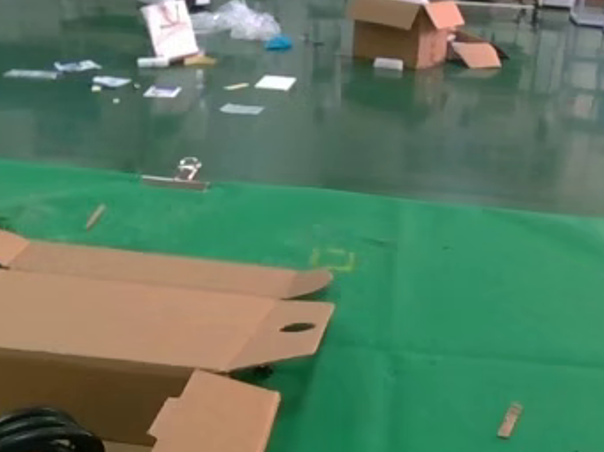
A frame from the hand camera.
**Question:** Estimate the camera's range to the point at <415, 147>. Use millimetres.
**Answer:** 2951

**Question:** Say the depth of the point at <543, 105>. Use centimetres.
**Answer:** 349.3

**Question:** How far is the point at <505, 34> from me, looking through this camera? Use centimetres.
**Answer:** 481.4

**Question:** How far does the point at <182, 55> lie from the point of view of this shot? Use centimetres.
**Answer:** 387.5

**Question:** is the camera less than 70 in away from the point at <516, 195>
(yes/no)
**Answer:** No

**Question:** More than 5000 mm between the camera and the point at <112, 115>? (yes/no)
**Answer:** No

